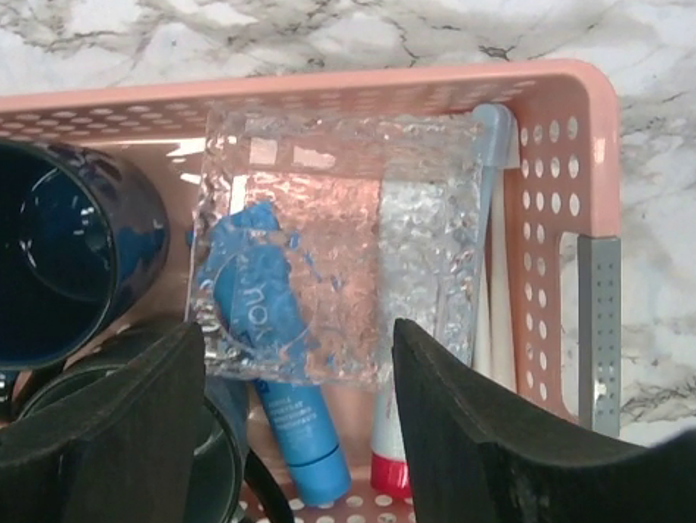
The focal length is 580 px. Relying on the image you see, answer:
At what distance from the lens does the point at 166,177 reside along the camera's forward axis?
0.288 m

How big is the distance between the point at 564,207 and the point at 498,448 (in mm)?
185

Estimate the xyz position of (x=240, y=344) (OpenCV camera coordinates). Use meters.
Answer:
(-0.039, 0.030, 0.204)

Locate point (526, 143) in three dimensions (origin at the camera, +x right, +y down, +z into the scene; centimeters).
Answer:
(7.8, -5.2, 25.7)

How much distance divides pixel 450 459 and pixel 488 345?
22.0cm

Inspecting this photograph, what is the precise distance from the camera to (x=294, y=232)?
21.0 cm

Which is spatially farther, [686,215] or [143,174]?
[686,215]

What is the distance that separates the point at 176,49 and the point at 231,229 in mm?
129

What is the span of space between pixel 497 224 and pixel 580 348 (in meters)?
0.077

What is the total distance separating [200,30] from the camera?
0.926 ft

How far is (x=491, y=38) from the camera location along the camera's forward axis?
11.34 inches

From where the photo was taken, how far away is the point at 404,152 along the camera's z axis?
0.217 meters

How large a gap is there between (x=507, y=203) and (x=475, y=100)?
0.186 ft

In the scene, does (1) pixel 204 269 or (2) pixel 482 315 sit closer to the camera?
(1) pixel 204 269

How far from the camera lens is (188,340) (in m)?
0.127

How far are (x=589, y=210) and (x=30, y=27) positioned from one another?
0.275 meters

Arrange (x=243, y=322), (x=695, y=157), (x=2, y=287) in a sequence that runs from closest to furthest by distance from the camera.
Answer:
(x=243, y=322), (x=2, y=287), (x=695, y=157)

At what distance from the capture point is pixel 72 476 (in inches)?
2.68

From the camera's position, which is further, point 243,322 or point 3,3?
point 3,3

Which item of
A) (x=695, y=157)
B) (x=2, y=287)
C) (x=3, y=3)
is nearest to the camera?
(x=2, y=287)

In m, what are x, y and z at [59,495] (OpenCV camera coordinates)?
(-0.033, 0.027, 0.065)

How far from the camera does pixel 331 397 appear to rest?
30.5 cm

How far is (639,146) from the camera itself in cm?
29.8
